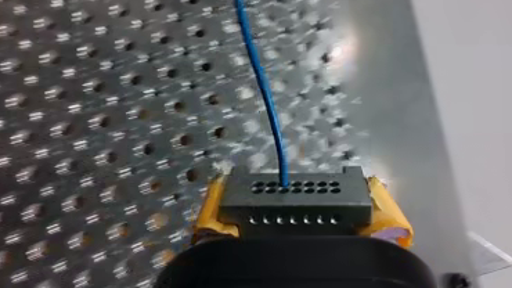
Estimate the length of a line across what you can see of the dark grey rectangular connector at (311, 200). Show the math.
Actual size ≈ 4.1 cm
Edges: (221, 202), (369, 200)
Size in the image = √((369 - 221)² + (202 - 200)²) = 148 px
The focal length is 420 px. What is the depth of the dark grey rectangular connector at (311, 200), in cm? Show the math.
Distance from the camera = focal length · actual size / size in the image = 420 · 4.1 / 148 = 11.6 cm
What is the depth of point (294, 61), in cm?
24.8
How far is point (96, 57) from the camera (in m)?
0.233
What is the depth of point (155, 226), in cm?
22.7
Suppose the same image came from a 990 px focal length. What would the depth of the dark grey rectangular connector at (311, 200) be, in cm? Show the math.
Distance from the camera = focal length · actual size / size in the image = 990 · 4.1 / 148 = 27.4 cm
